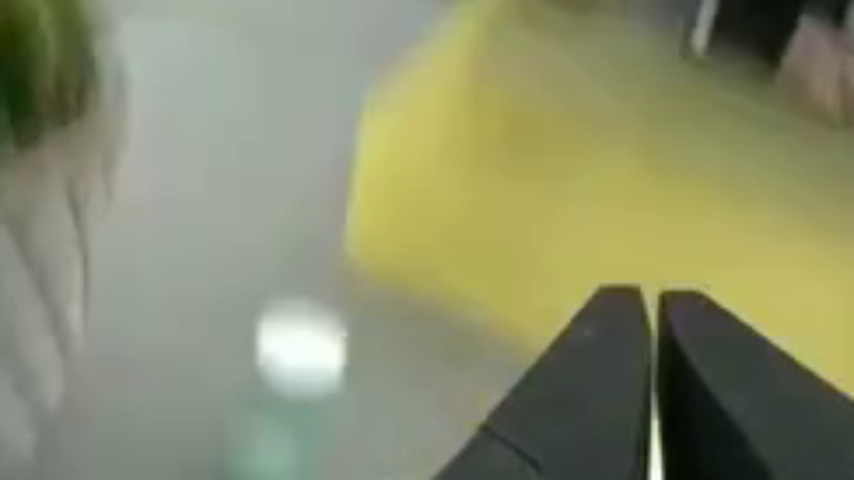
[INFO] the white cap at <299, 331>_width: 1.0 in
